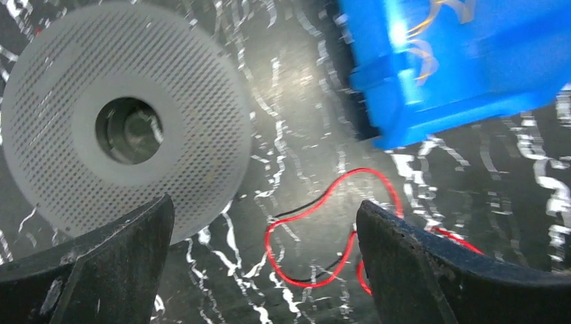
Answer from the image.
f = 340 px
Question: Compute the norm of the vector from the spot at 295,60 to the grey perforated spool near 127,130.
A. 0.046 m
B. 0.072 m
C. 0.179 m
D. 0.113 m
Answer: C.

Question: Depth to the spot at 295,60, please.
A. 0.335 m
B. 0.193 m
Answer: A.

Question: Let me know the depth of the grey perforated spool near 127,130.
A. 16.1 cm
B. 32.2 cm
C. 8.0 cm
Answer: B.

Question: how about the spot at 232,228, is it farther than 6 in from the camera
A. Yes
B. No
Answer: A.

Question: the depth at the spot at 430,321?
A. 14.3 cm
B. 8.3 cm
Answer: B.

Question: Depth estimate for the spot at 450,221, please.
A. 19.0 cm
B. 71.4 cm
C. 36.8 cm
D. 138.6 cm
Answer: C.

